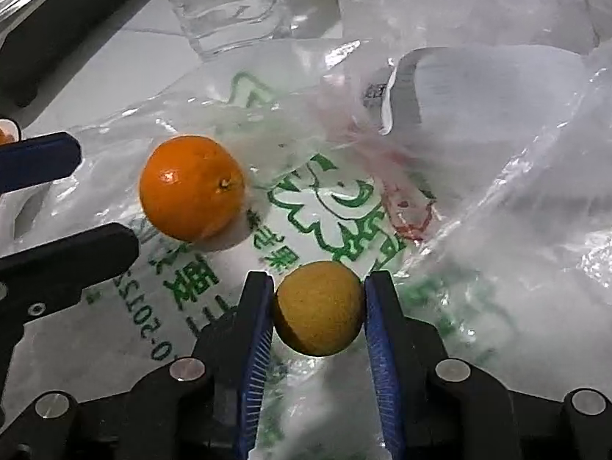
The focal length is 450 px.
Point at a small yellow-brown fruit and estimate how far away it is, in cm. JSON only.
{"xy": [317, 308], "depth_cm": 10.9}
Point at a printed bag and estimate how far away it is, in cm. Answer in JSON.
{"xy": [324, 214], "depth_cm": 19.0}
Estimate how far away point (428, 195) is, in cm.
15.4
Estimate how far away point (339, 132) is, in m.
0.161
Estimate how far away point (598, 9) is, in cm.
11.0
